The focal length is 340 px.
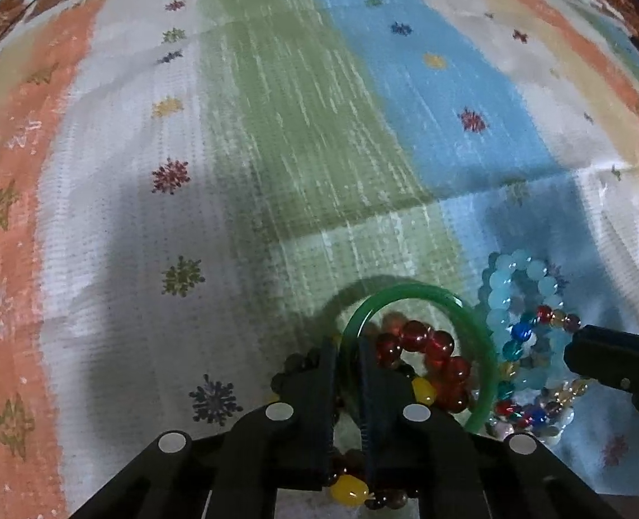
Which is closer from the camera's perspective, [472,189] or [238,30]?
[472,189]

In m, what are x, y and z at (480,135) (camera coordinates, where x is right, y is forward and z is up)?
(0.105, 0.199, 0.083)

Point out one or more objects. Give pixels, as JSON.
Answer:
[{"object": "green bangle", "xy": [484, 358]}]

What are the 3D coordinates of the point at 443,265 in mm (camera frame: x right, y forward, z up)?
(62, 164, -3)

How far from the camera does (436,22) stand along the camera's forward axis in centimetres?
25.5

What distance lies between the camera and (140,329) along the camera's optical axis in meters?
0.14

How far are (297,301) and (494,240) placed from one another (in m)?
0.11

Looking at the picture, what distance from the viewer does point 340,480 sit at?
0.11 meters

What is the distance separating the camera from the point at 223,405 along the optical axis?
13.3 centimetres

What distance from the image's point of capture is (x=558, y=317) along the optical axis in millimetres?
143

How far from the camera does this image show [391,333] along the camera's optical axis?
0.482 ft

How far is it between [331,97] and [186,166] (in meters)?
0.10

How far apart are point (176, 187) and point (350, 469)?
159 millimetres

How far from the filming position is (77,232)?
15.5 cm

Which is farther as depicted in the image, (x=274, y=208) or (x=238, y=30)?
(x=238, y=30)

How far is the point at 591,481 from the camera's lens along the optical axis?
0.12 meters

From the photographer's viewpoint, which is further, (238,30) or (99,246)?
(238,30)

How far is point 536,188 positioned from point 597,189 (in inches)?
2.82
